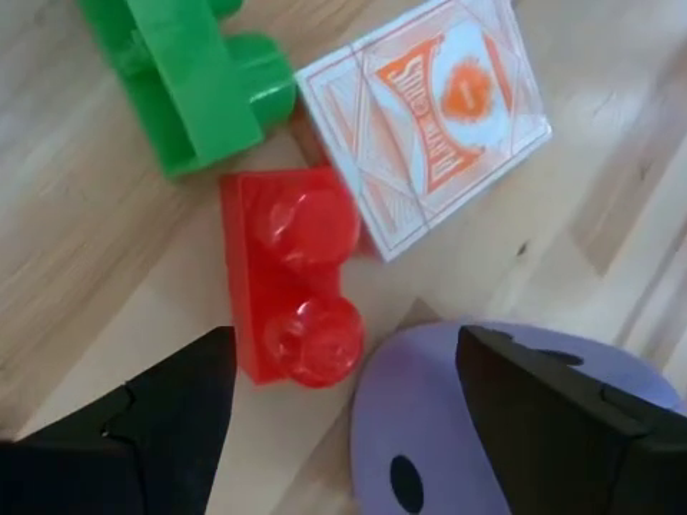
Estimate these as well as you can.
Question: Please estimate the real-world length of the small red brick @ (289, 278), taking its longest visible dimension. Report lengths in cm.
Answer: 5.7 centimeters.

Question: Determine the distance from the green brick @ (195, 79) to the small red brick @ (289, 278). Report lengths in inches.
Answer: 2.1 inches.

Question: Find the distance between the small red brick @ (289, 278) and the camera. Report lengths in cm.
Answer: 12.4 centimeters.

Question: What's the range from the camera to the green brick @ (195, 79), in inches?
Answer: 4.2 inches.

